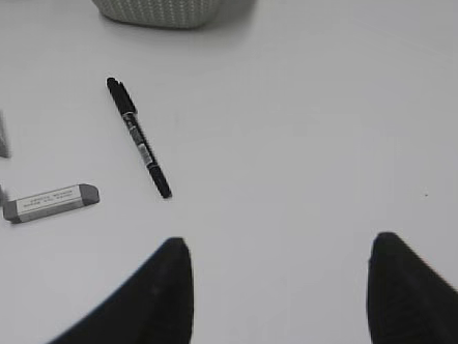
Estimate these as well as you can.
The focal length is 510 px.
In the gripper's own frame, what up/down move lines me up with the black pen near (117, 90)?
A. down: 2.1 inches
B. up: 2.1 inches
A. down: 2.1 inches
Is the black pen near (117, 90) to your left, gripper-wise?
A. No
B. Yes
B. Yes
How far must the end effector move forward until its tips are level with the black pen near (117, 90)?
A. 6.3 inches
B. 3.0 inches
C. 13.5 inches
C. 13.5 inches
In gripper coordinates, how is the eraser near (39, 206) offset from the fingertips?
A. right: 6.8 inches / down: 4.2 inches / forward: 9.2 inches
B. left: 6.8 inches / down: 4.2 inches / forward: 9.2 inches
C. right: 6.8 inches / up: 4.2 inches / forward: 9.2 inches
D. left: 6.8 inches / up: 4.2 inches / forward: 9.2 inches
B. left: 6.8 inches / down: 4.2 inches / forward: 9.2 inches
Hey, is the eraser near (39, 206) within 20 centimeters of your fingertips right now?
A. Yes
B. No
B. No
